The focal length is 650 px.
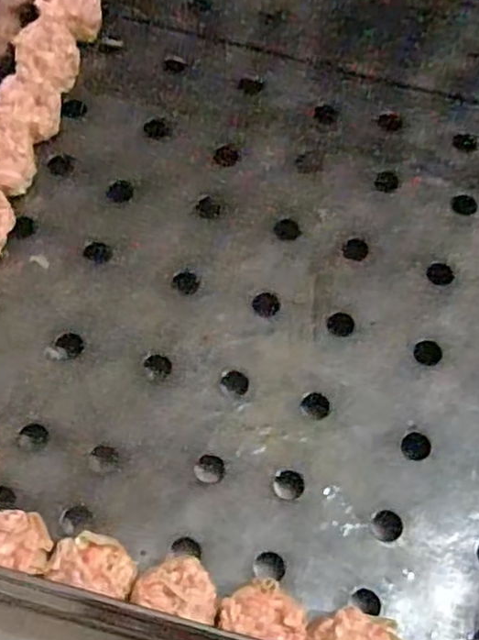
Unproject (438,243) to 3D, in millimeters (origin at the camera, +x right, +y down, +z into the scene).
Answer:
(120, -43, 421)

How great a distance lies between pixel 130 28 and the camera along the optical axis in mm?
482

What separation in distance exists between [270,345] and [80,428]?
4.66 inches

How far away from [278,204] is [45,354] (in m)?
0.171

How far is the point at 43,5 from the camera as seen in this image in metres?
0.460

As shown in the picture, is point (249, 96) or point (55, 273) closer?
point (55, 273)

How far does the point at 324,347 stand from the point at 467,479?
0.107 metres

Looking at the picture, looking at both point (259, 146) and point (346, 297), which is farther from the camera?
point (259, 146)

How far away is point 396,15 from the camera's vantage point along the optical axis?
19.83 inches

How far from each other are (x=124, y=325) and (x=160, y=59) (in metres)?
0.197

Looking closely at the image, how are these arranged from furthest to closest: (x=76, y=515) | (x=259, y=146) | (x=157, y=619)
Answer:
(x=259, y=146) > (x=76, y=515) > (x=157, y=619)

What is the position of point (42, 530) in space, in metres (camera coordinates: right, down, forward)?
(-0.095, 0.101, 0.296)

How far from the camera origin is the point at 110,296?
39.1 centimetres

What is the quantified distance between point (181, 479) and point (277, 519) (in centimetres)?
5.5

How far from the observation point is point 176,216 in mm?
419

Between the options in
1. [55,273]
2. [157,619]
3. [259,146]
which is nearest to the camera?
[157,619]

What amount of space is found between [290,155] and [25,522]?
28.3cm

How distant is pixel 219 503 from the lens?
1.083 feet

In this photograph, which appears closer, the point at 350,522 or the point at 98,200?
the point at 350,522

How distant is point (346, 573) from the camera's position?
0.319m

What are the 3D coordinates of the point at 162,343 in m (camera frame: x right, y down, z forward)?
(-0.045, 0.015, 0.377)

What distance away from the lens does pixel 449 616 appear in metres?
0.310

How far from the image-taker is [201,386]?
0.365 meters
